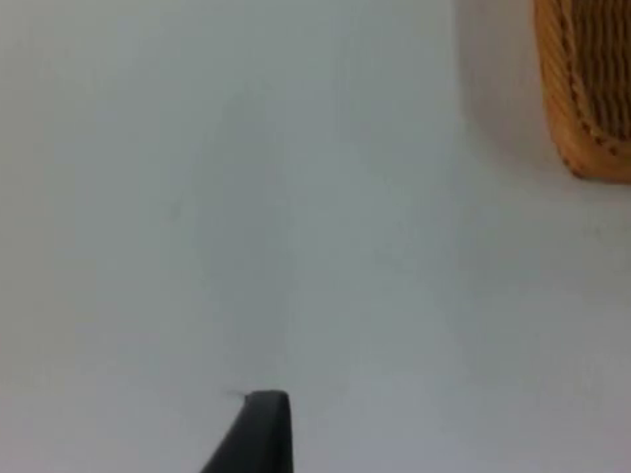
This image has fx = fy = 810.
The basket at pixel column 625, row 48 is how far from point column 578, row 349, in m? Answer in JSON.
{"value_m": 0.165}

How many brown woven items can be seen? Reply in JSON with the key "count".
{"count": 1}

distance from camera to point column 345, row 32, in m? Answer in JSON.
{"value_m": 0.424}

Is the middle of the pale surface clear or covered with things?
It is clear.

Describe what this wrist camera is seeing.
The camera looks at a mostly bare, pale grey surface with soft shadows on it. Part of a brown woven item, which looks like a basket, shows in the upper right corner. A dark, pointed shape, probably the gripper's finger, pokes in from the bottom edge.

